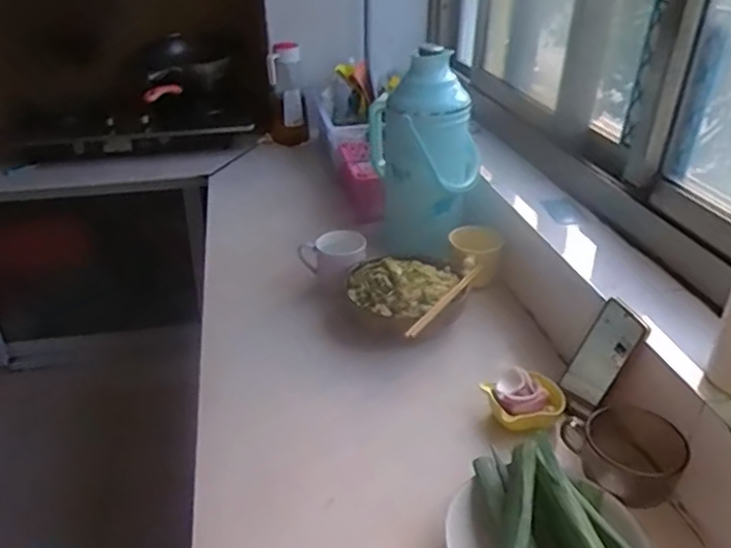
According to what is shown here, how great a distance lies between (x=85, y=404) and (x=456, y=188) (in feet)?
4.735

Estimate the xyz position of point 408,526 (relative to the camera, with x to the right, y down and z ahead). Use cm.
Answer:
(4.9, 29.0, 69.2)

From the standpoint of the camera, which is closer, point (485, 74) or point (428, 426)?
point (428, 426)

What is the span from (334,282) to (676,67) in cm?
59.8

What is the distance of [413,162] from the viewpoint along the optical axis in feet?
3.624

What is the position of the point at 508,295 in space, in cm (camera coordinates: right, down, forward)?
(25.2, 3.7, 107.9)

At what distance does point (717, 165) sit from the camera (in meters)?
0.859

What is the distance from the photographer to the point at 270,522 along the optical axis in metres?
0.679

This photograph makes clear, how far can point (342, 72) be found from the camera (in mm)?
1641

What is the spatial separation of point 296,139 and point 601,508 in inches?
52.47

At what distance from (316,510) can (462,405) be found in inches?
9.68

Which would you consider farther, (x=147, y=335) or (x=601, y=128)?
(x=147, y=335)

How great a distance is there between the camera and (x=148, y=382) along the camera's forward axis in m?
1.942

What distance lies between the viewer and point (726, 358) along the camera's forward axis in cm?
64.9

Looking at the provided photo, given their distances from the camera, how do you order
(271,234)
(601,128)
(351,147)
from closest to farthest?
(601,128), (351,147), (271,234)

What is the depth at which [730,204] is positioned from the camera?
0.857m

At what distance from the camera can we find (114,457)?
6.434ft

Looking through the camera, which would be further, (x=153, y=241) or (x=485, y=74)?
(x=153, y=241)

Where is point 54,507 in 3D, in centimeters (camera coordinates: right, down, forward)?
(-103.6, 77.6, 194.8)

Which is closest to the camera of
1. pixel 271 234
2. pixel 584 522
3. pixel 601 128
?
pixel 584 522

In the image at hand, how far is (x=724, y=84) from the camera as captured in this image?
0.818m

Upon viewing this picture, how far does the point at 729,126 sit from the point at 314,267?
0.654 m

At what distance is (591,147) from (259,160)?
3.046 feet
